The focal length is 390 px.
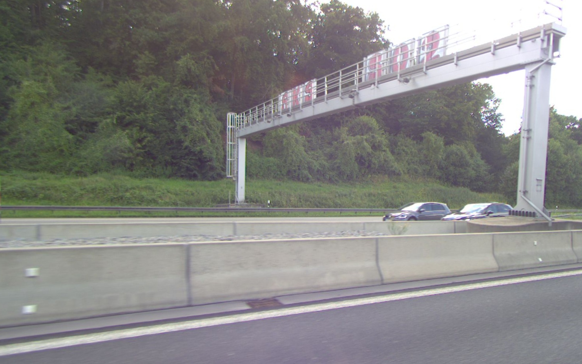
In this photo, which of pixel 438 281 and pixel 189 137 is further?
pixel 189 137

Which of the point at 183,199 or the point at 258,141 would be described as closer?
the point at 183,199

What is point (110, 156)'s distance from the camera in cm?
4159

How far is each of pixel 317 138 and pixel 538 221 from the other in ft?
153

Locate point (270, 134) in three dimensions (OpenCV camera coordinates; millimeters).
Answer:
(-2540, -5981, 51747)

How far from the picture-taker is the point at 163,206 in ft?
99.3

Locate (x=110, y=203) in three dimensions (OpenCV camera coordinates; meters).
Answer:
(-12.79, 1.53, 28.59)

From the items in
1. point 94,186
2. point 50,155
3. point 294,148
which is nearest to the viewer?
point 94,186

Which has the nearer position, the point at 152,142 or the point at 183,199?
the point at 183,199

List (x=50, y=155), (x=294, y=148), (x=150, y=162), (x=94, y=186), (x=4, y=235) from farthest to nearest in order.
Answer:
(x=294, y=148)
(x=150, y=162)
(x=50, y=155)
(x=94, y=186)
(x=4, y=235)

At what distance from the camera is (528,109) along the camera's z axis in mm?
11226

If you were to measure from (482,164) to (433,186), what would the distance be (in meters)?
28.0

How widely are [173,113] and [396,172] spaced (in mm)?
33065

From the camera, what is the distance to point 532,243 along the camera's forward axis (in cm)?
955

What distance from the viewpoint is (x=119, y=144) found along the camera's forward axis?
41.0m

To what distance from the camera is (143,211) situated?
96.7ft

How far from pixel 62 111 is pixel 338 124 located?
130ft

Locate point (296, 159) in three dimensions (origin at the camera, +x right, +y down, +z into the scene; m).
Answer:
(0.80, -2.76, 49.68)

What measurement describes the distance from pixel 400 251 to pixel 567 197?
268 ft

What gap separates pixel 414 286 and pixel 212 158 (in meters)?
38.5

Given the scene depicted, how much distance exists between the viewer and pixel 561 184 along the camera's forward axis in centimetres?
7003

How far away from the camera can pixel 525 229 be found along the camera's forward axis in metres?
9.49

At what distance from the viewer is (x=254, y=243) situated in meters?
6.23
